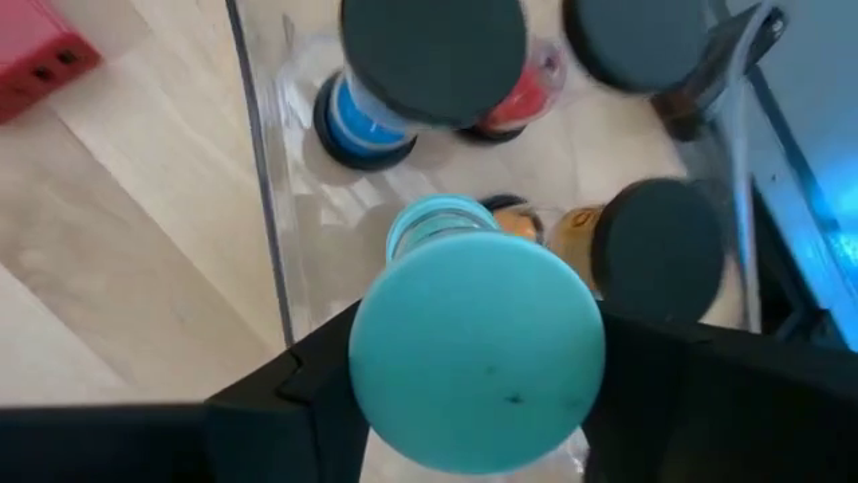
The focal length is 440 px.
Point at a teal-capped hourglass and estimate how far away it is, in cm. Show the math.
Location: (477, 352)
Edges: (363, 298), (599, 392)
Apparent size = sqrt((599 - 363)^2 + (392 - 298)^2) = 254 px
Physical size: about 4.5 cm
Distance = focal length * physical size / apparent size = 440 * 4.5 / 254 = 7.8 cm
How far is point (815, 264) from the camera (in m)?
0.298
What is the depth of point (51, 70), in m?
0.149
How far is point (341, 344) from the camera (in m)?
0.077
